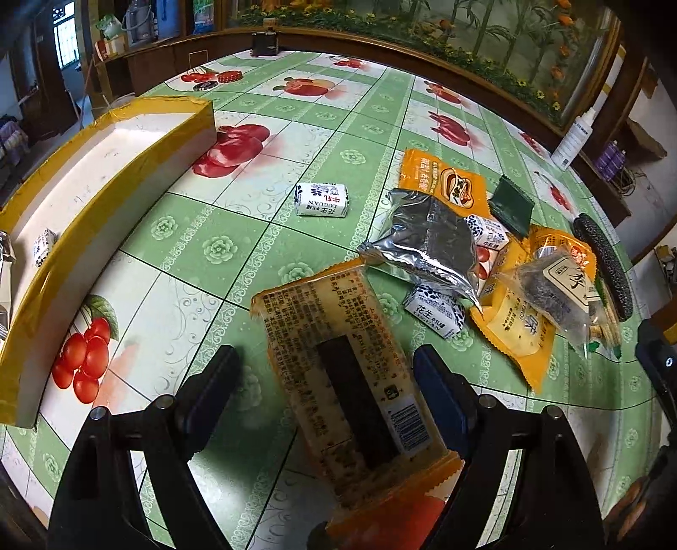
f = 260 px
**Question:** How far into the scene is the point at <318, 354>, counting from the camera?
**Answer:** Somewhere near 0.106 metres.

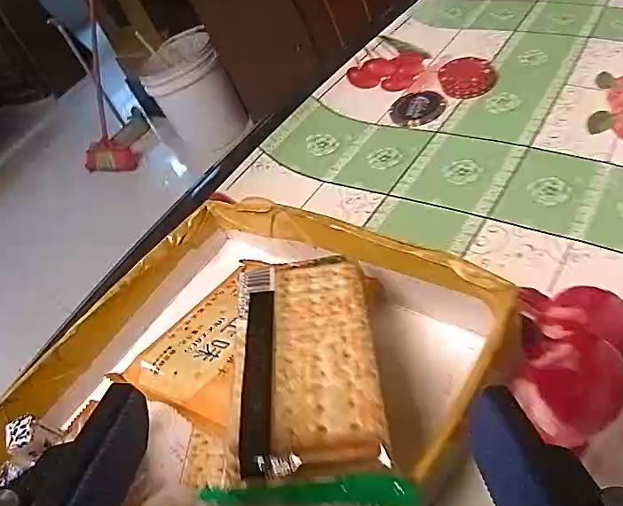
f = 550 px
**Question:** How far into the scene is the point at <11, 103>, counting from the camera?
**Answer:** Somewhere near 3.749 metres.

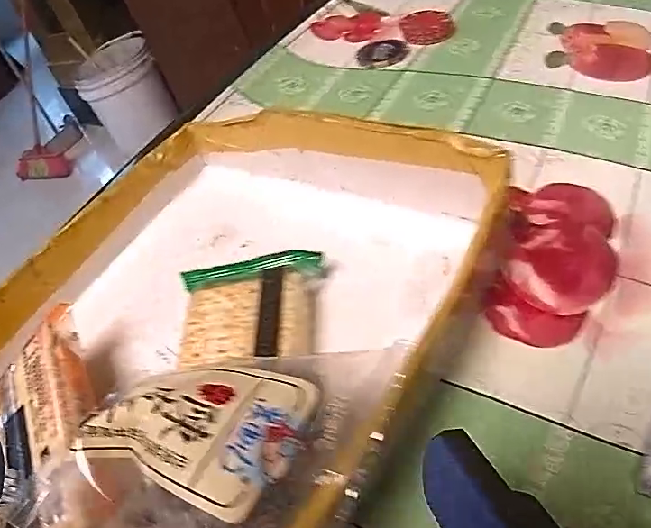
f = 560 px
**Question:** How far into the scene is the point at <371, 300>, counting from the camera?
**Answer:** Somewhere near 0.219 metres.

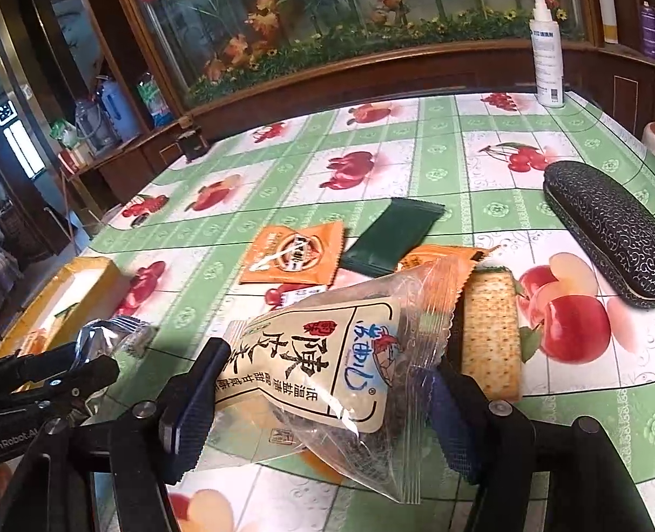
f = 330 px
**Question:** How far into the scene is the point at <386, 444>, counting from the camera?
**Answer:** Somewhere near 0.088 metres.

